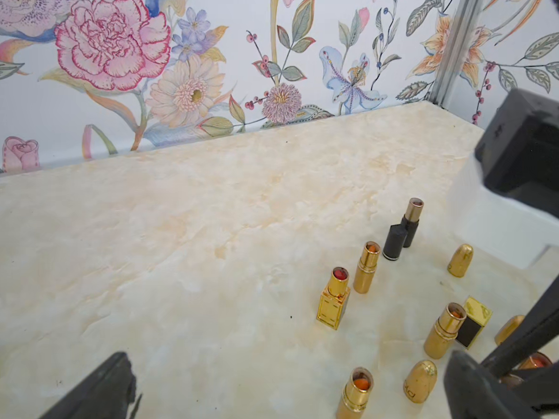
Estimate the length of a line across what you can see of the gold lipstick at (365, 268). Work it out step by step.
Real size ≈ 5.8 cm
Opposite edges: (358, 293), (374, 242)
Apparent size = √((374 − 358)² + (293 − 242)²) = 53 px
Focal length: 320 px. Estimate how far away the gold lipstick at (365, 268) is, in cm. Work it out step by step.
Distance = focal length × real size / apparent size = 320 × 5.8 / 53 = 35.0 cm
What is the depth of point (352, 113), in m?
0.793
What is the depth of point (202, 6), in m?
0.513
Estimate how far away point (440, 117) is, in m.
0.755
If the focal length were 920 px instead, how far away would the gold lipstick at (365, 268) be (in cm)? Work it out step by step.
Distance = focal length × real size / apparent size = 920 × 5.8 / 53 = 100.7 cm
